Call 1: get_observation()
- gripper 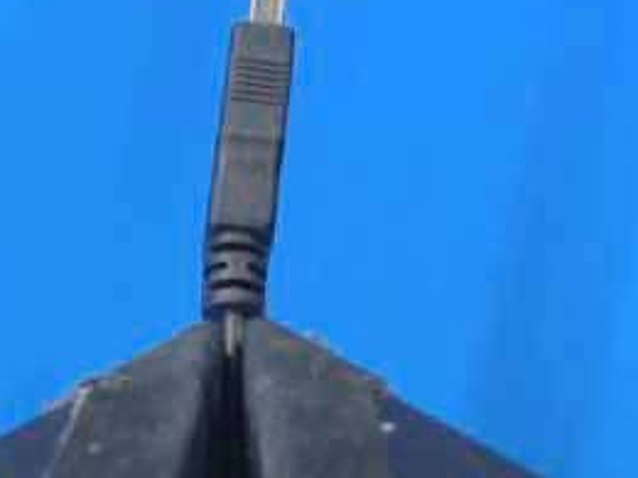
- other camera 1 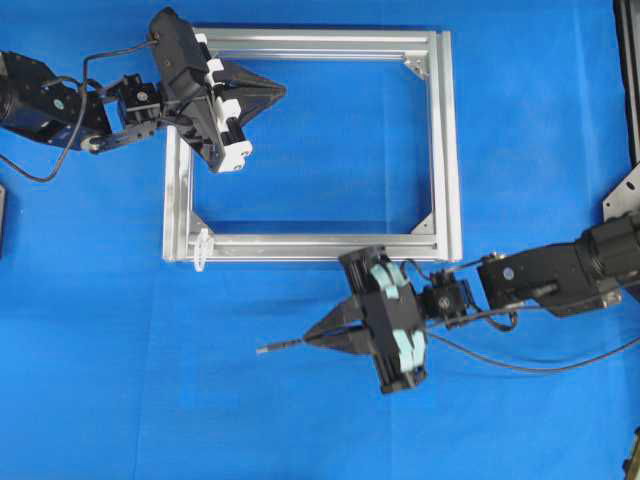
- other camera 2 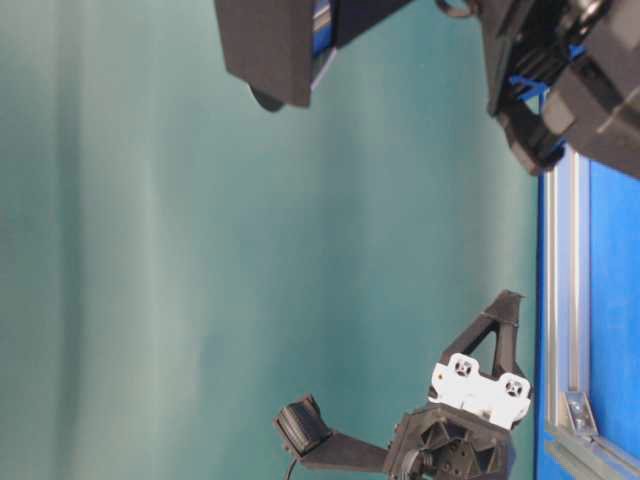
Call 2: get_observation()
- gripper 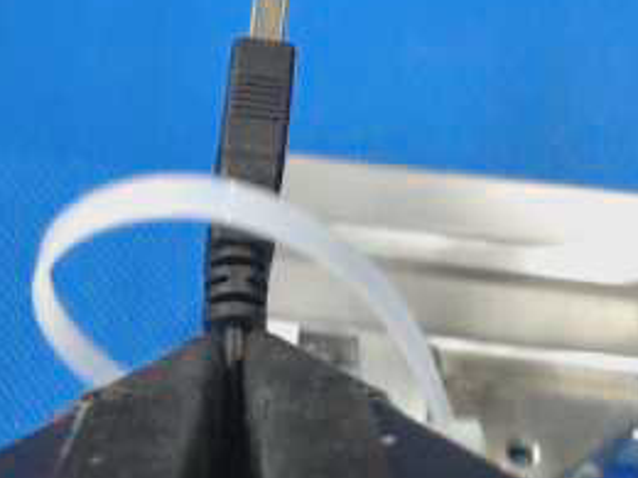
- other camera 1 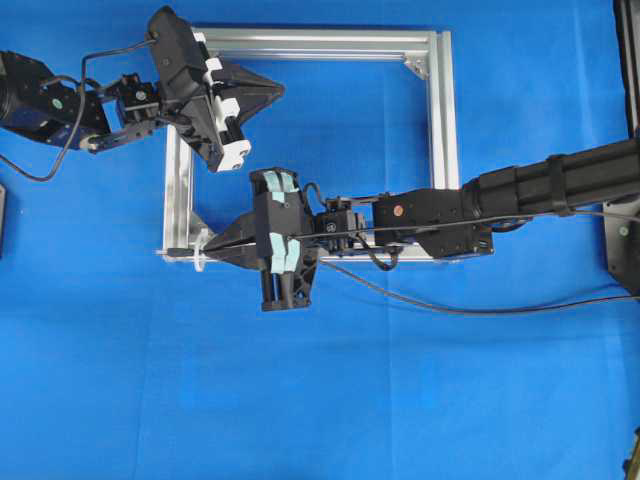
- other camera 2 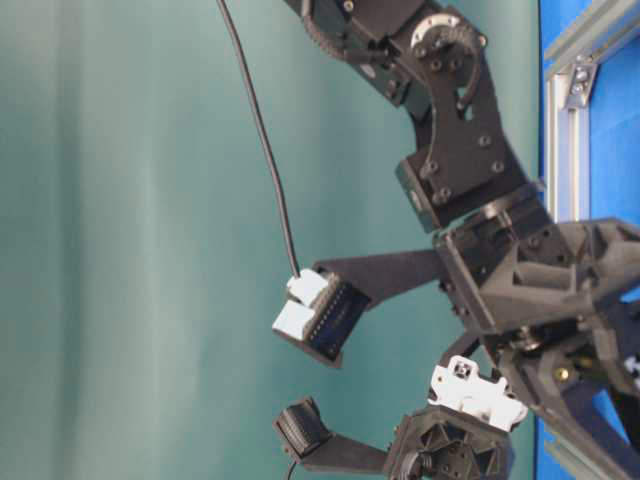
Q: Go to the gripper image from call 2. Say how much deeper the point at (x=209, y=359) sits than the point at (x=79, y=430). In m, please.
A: 0.024 m.
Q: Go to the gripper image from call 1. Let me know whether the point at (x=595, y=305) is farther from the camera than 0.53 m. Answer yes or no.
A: No.
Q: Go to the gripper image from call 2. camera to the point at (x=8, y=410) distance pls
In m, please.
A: 0.209 m.
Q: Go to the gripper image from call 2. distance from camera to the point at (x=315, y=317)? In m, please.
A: 0.191 m.
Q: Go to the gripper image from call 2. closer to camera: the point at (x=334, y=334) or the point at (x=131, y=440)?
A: The point at (x=131, y=440).
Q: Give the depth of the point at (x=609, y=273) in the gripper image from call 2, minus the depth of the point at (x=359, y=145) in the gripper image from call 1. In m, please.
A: -0.080 m.
